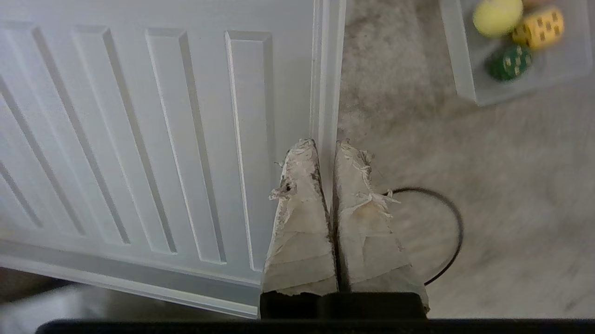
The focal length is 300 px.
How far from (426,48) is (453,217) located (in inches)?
13.34

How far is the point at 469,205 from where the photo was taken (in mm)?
604

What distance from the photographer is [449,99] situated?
0.552 meters

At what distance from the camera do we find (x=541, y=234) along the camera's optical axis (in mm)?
615

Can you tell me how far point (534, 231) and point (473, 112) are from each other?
0.290 m

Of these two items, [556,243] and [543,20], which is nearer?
[543,20]

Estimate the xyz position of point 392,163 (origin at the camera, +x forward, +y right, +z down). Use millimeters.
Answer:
(586, 181, -8)

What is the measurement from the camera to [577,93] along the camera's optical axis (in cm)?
54.4

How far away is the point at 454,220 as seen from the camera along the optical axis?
0.613 meters

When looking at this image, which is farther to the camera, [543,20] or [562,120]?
[562,120]

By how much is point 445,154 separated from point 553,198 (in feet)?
0.799

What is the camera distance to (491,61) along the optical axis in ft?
1.696

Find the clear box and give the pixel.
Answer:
(458, 51)

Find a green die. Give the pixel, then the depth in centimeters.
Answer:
(509,62), 48.9 centimeters

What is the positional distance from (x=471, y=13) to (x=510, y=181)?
32.7 centimetres

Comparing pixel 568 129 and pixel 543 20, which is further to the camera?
pixel 568 129

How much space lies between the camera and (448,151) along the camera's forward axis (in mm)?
576

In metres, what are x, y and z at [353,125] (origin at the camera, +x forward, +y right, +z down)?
(0.571, 0.103, -0.082)

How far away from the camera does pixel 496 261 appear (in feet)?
2.081
